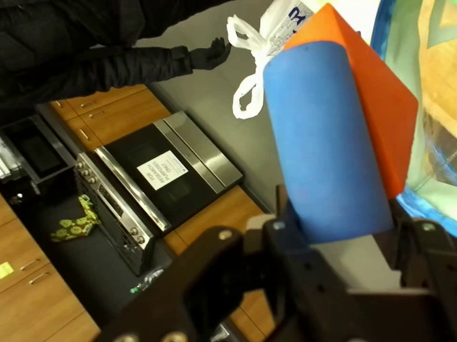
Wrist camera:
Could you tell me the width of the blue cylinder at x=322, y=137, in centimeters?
approximately 3.6 cm
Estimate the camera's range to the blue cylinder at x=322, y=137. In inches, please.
approximately 5.2 in
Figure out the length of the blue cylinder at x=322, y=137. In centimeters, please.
approximately 7.7 cm
